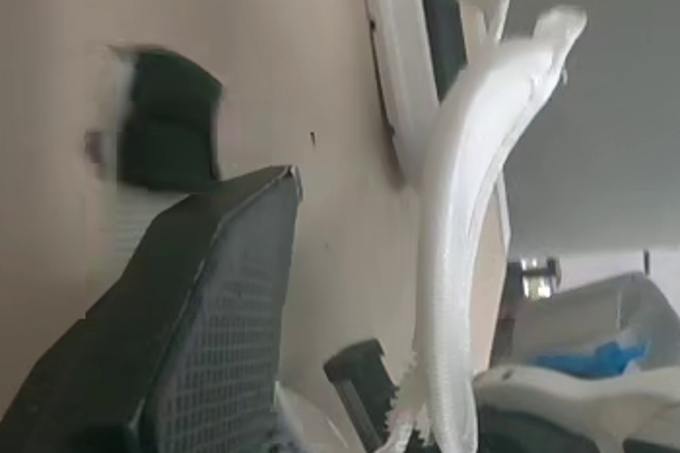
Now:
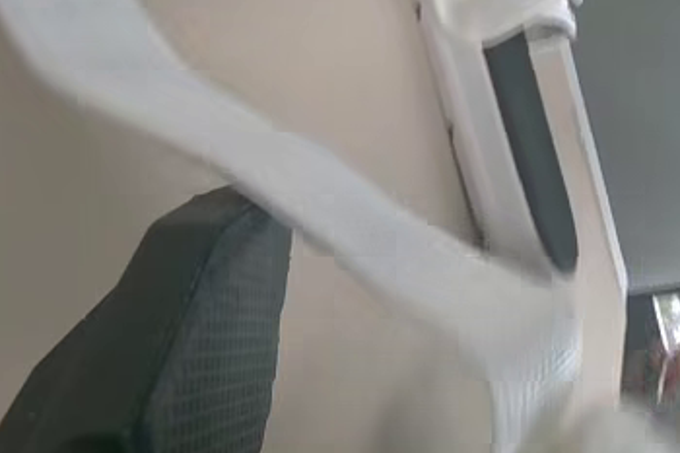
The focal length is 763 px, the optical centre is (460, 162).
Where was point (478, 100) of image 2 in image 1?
out of view
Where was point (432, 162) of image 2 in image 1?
[352, 47]
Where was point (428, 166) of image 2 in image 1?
[348, 49]
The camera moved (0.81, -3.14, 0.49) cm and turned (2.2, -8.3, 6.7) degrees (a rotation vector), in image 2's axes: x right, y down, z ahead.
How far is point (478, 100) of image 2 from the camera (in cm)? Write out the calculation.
In image 1: out of view, so can't triangulate
Depth by eye ≈ 32.0 cm
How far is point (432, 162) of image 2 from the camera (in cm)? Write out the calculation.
In image 1: (352, 47)
Lens distortion: small
Without the rotation = (352, 47) rotated by (-2.2, 8.3, -6.7) degrees = (453, 85)
Shift in y = 85 − 162 = -77 px
Pixels from centre = 85 − 162 = -77 px
Depth = (focal length × move down − pixels from centre × move ahead) ÷ shift = (763 × (-3.14) − (-77) × 0.49) ÷ (-77) = (-2395.82 − (-37.73)) ÷ (-77) = -2358.09 ÷ (-77) = 30.6 cm
